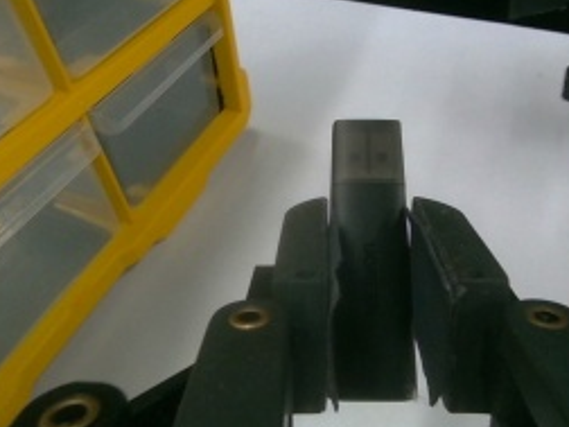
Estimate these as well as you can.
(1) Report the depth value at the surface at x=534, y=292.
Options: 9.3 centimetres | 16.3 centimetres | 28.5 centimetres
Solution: 28.5 centimetres
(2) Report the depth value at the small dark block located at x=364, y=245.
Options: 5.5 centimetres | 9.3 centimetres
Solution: 9.3 centimetres
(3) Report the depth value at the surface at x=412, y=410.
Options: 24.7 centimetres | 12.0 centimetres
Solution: 24.7 centimetres
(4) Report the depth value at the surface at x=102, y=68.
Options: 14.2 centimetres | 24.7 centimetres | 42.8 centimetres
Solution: 24.7 centimetres
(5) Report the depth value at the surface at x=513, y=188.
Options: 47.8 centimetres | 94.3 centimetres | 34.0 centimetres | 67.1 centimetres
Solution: 34.0 centimetres
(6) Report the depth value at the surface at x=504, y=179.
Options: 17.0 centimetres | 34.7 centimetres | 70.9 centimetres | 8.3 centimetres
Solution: 34.7 centimetres
